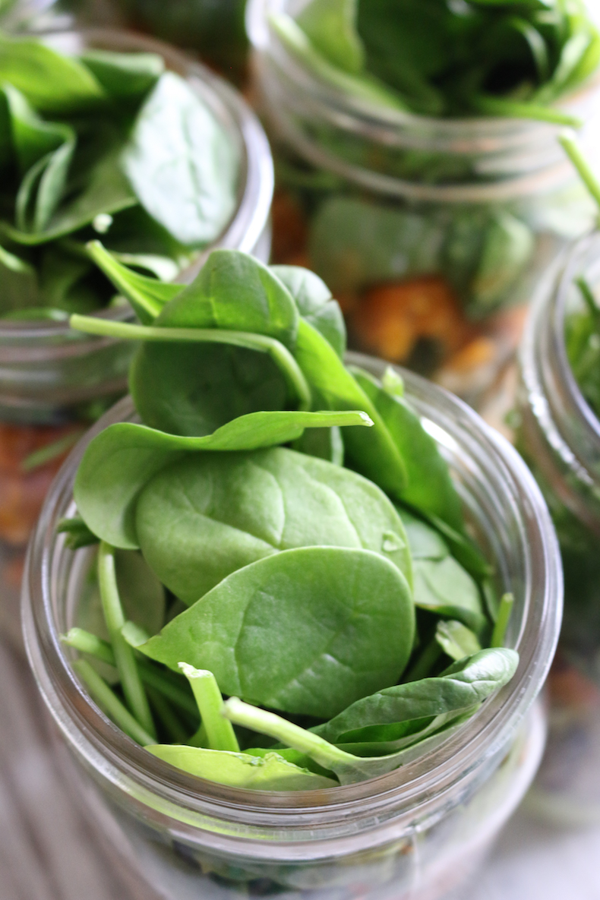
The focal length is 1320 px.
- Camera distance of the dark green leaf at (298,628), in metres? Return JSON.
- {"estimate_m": 0.206}
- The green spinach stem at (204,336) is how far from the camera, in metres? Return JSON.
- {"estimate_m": 0.213}
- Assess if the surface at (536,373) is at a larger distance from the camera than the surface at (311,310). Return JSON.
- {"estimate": true}
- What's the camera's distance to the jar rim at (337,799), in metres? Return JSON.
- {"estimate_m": 0.199}
